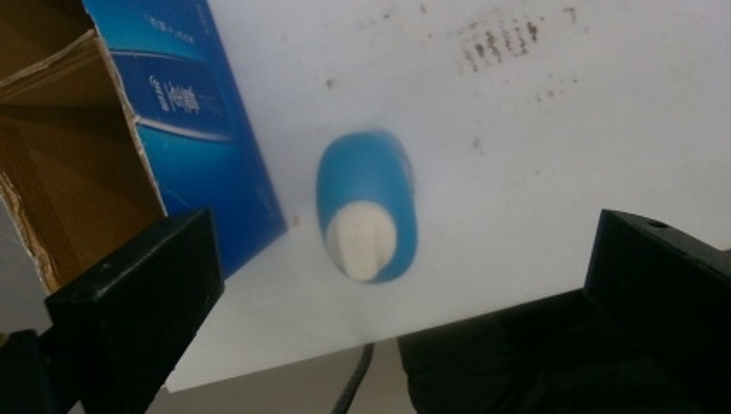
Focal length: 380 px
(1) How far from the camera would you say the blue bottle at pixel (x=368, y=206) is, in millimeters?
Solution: Estimated at 176 millimeters.
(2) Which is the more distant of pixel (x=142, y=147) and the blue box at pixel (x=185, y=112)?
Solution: That would be the blue box at pixel (x=185, y=112).
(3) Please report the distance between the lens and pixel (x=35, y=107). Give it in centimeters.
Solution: The depth is 24.9 centimeters.
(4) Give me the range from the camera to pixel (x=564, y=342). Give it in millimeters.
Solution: It's 497 millimeters away.
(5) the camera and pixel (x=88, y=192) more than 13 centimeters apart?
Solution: Yes.
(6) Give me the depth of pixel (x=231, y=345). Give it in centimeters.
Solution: Around 40.8 centimeters.
